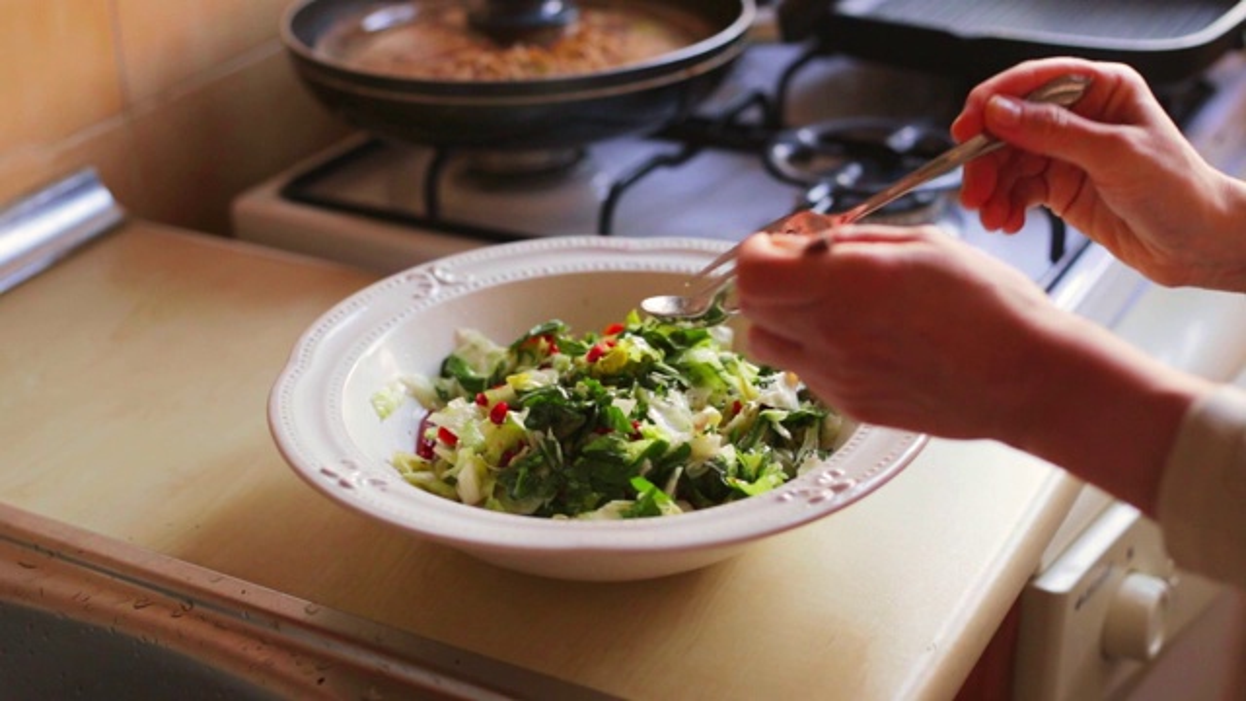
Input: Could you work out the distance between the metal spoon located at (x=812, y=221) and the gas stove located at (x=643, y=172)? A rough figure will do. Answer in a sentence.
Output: A string stretched from the metal spoon located at (x=812, y=221) to the gas stove located at (x=643, y=172) would measure 27 centimeters.
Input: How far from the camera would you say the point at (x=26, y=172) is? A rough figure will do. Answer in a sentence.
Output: In this image, the depth of the point at (x=26, y=172) is roughly 115 centimeters.
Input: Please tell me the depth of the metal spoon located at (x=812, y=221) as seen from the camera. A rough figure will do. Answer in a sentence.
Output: In camera coordinates, the metal spoon located at (x=812, y=221) has a depth of 90 centimeters.
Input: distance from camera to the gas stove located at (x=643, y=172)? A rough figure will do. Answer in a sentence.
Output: The camera is separated from the gas stove located at (x=643, y=172) by 116 centimeters.
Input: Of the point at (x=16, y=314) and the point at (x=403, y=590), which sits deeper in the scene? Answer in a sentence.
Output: Comparing the point at (x=403, y=590) and the point at (x=16, y=314), the more distant object is the point at (x=16, y=314).
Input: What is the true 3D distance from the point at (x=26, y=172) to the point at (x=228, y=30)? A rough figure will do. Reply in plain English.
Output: Straight-line distance, the point at (x=26, y=172) to the point at (x=228, y=30): 17 centimeters.
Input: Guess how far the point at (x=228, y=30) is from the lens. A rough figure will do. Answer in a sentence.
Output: From the lens, the point at (x=228, y=30) is about 127 centimeters away.
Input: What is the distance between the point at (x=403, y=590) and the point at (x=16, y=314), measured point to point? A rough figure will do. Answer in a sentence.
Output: A straight line from the point at (x=403, y=590) to the point at (x=16, y=314) would be 32 centimeters long.
